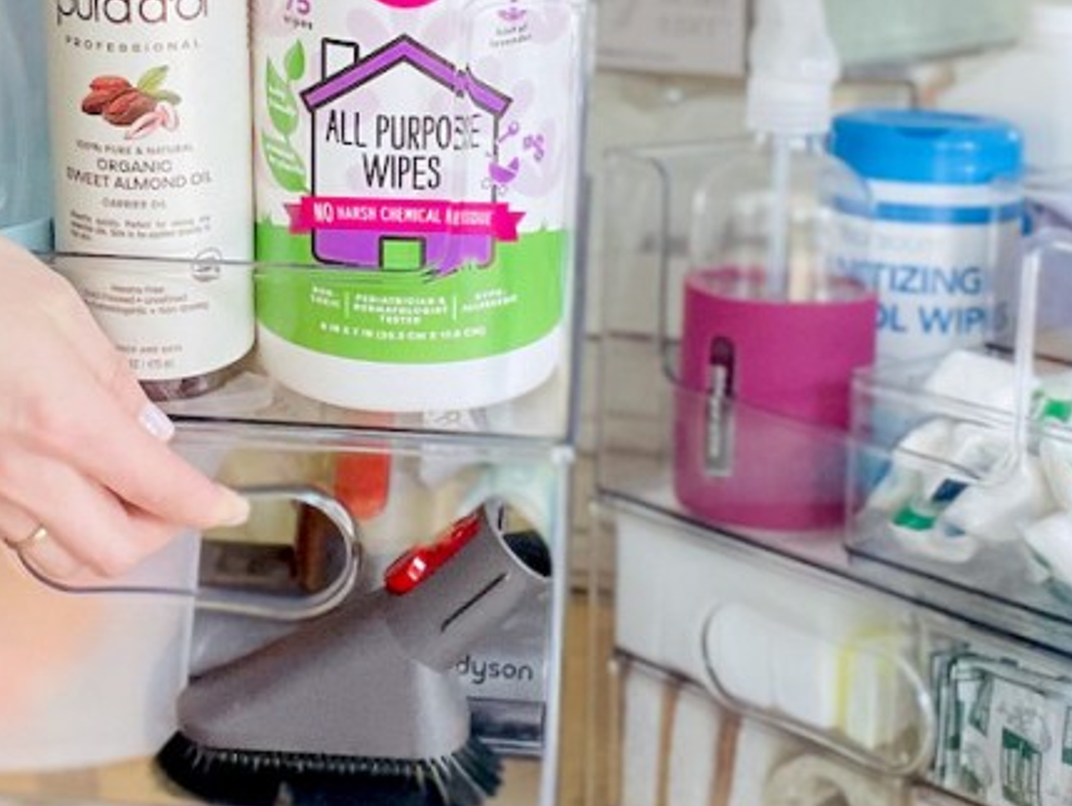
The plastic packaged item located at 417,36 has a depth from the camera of 0.886 m.
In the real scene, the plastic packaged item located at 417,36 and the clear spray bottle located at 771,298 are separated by 0.232 m, point to point.
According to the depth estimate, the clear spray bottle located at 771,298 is 1.061 m from the camera.
